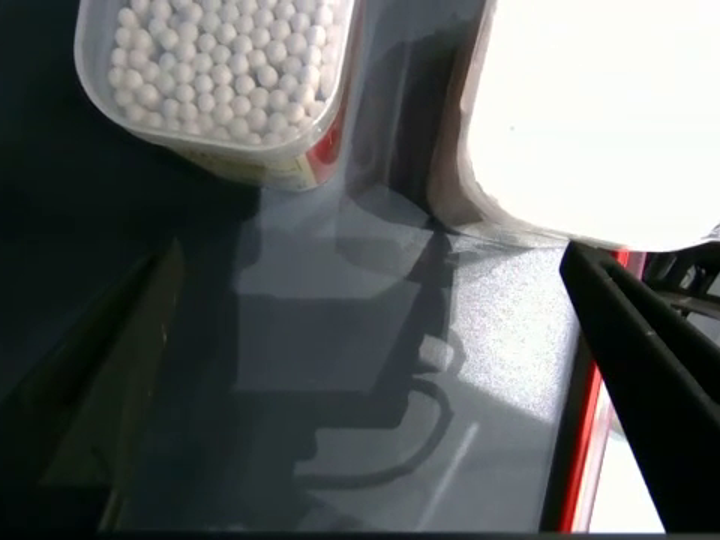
Question: Say whether the point at (620,78) sits closer to the lens than the point at (275,254) does.
A: Yes
B: No
Answer: A

Question: For my depth test, please say which of the point at (89,389) and the point at (116,104) is the farther object.
A: the point at (89,389)
B: the point at (116,104)
Answer: B

Question: If I'm looking through this camera, how far away is the point at (77,207)?
A: 0.299 m
B: 0.188 m
Answer: B

Question: Between the point at (620,78) and the point at (89,389), how far is it?
A: 0.268 m
B: 0.124 m
C: 0.057 m
Answer: B

Question: Please estimate how far the point at (216,257) lies from the point at (77,207).
A: 0.060 m
B: 0.123 m
Answer: A

Question: In this picture, how far from the camera is the point at (216,257)?
A: 0.120 m
B: 0.077 m
C: 0.050 m
D: 0.185 m
Answer: D

Question: Find out if the point at (515,329) is farther than 0.085 m from the camera
A: No
B: Yes
Answer: B

Question: What distance separates the point at (116,104) from the point at (515,329)?
A: 0.349 m
B: 0.162 m
Answer: B

